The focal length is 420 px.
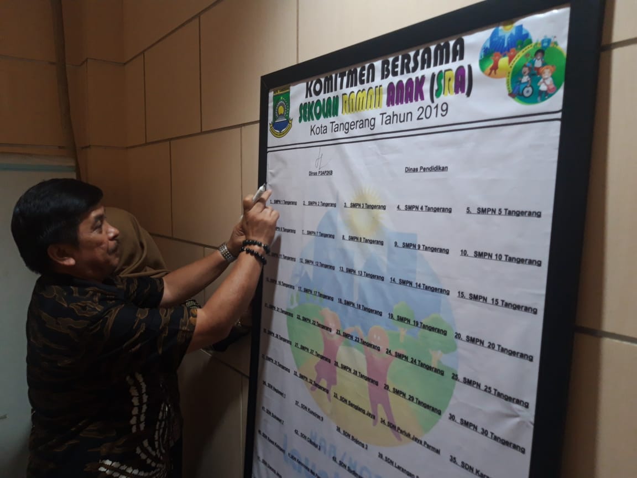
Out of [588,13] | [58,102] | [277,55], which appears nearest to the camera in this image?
[588,13]

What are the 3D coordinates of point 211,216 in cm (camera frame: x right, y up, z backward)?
(-35, 7, -138)

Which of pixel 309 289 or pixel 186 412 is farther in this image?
pixel 186 412

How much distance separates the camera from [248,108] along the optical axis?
1.18 meters

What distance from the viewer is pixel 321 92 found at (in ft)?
2.98

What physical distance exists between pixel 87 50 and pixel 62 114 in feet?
1.04

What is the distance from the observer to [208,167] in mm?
1379

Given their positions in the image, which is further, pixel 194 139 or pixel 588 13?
pixel 194 139

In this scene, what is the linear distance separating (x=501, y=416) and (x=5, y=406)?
6.90 ft

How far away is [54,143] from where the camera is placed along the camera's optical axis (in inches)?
74.8

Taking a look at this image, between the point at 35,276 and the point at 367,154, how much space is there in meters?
1.75

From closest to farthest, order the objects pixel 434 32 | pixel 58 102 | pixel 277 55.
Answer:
pixel 434 32, pixel 277 55, pixel 58 102

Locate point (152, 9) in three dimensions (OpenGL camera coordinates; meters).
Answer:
(-0.67, 0.92, -1.68)

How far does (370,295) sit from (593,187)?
41 cm

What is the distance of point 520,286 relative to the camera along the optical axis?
589mm

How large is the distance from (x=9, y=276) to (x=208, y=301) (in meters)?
1.38

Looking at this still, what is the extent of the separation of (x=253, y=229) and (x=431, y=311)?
50cm

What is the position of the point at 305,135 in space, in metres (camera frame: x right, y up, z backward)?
(-0.03, 0.24, -0.96)

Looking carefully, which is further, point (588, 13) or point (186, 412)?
point (186, 412)

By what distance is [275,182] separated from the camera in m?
1.06

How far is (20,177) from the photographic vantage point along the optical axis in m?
1.80

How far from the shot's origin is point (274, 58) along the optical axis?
3.57 ft

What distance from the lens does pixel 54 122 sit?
1897 millimetres
